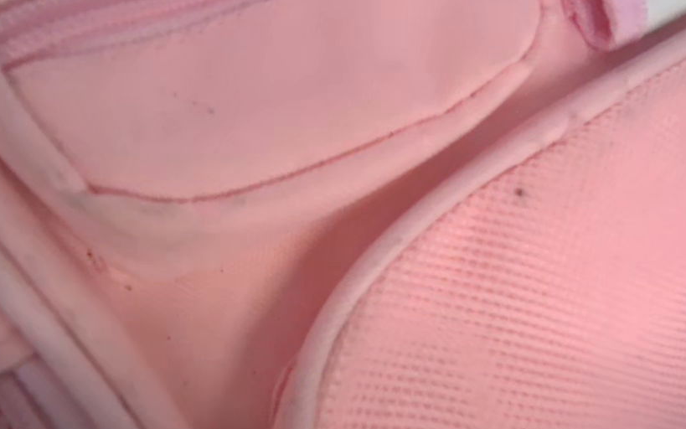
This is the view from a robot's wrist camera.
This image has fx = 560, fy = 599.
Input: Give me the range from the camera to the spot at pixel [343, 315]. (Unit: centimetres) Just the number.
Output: 9.7
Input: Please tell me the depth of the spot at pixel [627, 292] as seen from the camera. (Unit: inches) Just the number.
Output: 5.1
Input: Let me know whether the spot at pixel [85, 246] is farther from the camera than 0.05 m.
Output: Yes.
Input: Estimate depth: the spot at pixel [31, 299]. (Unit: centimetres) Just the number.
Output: 7.9
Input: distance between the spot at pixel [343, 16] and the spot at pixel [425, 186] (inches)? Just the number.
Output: 1.4
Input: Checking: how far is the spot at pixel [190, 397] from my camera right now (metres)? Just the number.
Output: 0.092
